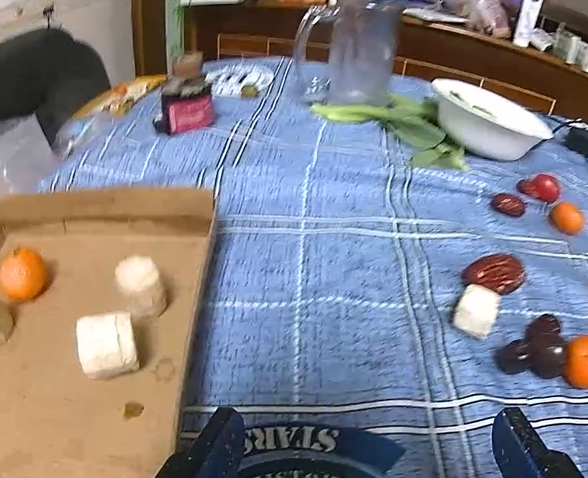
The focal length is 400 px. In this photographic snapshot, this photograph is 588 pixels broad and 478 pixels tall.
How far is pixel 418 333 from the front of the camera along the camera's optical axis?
21.7 centimetres

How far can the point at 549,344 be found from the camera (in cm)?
18.2

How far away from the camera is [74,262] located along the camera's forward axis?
25.4 centimetres

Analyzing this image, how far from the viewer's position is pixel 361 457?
16.0cm

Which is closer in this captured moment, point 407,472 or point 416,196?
point 407,472

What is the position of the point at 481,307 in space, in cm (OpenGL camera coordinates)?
(10.7, -3.8, -20.6)

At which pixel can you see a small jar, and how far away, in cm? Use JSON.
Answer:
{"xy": [185, 108], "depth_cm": 40.2}

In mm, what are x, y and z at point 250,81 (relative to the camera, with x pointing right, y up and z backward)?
(-71, 233, -552)

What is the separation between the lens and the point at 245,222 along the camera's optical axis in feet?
0.976

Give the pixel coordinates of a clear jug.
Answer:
[361,51]

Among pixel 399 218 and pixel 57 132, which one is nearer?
pixel 399 218

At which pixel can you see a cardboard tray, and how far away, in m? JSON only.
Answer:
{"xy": [51, 452], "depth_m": 0.151}

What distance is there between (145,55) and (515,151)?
1.367 metres

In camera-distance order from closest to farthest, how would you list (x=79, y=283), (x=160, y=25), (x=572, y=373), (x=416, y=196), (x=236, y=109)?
(x=572, y=373)
(x=79, y=283)
(x=416, y=196)
(x=236, y=109)
(x=160, y=25)

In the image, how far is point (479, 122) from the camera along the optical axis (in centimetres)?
36.7

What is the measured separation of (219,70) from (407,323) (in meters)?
0.532

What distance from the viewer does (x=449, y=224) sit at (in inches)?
11.78

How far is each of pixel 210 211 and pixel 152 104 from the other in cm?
30.8

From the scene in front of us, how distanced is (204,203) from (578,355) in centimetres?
25.6

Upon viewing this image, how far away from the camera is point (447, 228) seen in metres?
0.296
